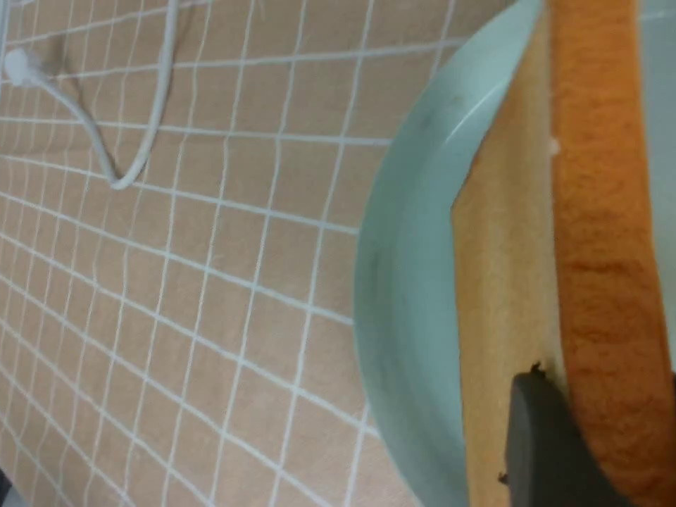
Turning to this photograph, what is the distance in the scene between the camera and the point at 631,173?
0.09 meters

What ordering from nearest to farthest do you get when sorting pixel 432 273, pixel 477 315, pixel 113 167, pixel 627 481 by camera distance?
pixel 627 481, pixel 477 315, pixel 432 273, pixel 113 167

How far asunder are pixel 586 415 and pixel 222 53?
13.58 inches

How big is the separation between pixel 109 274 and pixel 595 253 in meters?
0.44

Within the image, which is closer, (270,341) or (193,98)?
(270,341)

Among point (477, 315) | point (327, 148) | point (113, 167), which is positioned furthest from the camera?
point (113, 167)

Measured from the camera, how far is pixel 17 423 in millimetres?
600

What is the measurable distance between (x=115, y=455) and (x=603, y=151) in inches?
16.71

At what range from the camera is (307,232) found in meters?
0.31

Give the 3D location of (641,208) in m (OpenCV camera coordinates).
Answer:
(0.044, -0.006, 0.093)

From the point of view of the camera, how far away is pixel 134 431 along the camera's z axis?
0.42m

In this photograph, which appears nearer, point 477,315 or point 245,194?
point 477,315

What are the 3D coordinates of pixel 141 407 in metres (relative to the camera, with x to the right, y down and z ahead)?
(-0.129, 0.101, 0.420)

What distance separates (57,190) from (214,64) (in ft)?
0.84

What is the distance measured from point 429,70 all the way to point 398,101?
1.9 centimetres

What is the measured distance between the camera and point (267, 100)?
1.132 feet

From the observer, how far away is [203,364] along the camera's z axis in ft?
1.21

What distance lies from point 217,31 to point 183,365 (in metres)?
0.20

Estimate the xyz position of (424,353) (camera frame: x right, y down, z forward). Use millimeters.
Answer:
(33, 39, 244)

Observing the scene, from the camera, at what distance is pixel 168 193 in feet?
1.38

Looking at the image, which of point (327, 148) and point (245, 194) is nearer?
point (327, 148)

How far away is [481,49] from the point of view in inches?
8.74

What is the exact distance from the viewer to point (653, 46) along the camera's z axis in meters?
0.19
